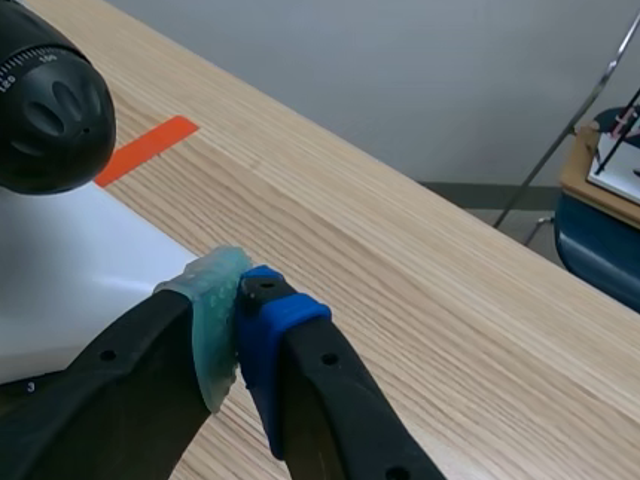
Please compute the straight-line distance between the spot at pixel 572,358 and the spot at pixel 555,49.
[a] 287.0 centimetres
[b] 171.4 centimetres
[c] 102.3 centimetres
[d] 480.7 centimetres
[c]

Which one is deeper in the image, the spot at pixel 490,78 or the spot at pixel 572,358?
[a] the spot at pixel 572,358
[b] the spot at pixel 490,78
[b]

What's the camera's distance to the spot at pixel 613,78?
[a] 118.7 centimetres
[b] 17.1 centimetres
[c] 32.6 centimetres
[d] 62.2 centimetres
[a]

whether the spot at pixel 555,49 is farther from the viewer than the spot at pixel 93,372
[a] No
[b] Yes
[b]

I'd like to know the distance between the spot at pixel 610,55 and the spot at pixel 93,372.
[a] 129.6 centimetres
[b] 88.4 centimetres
[a]

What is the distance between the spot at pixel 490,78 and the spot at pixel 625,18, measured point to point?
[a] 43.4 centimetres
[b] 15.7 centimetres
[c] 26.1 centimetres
[c]

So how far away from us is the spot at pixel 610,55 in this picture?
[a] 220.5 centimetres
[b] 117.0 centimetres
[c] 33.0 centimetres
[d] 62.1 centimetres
[b]

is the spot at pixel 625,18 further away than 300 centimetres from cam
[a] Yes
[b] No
[b]

